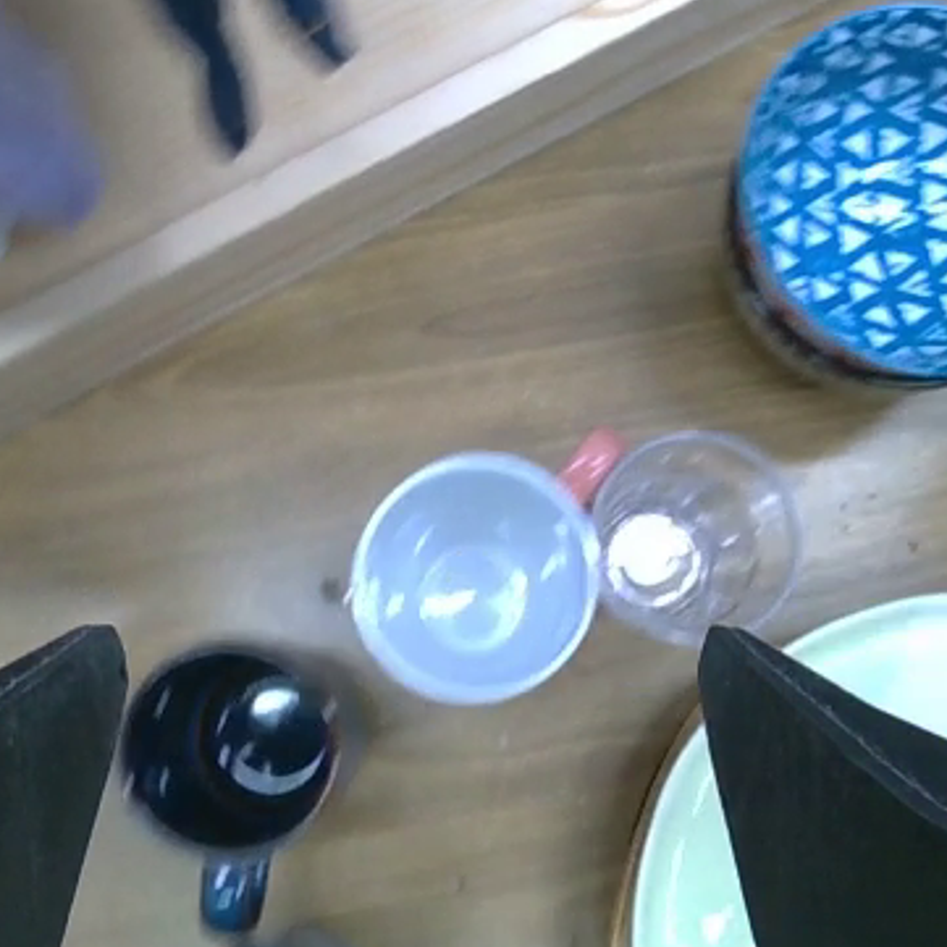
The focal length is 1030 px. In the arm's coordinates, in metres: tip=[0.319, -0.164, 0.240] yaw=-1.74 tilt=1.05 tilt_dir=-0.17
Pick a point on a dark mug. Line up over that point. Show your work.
Dark mug: pixel (245, 735)
Where the gripper would land: (431, 682)
Offset right in the picture ≈ -0.065 m
Offset up in the picture ≈ -0.016 m
Picture right, in the arm's axes = (cos(yaw), sin(yaw)) = (cos(-1.74), sin(-1.74)) = (-0.168, -0.986)
Picture up, in the arm's axes = (-sin(yaw), cos(yaw)) = (0.986, -0.168)
Move = offset right · picture right + offset up · picture up = -0.065 · (-0.168, -0.986) + (-0.016) · (0.986, -0.168) = (-0.005, 0.067) m
Target = tip + move = (0.319, -0.164) + (-0.005, 0.067) = (0.314, -0.097) m
Distance to move = √((-0.005)² + 0.067²) = 0.067 m
Lined up to begin with (within 0.02 m)? 0.067 ≥ 0.02, so no
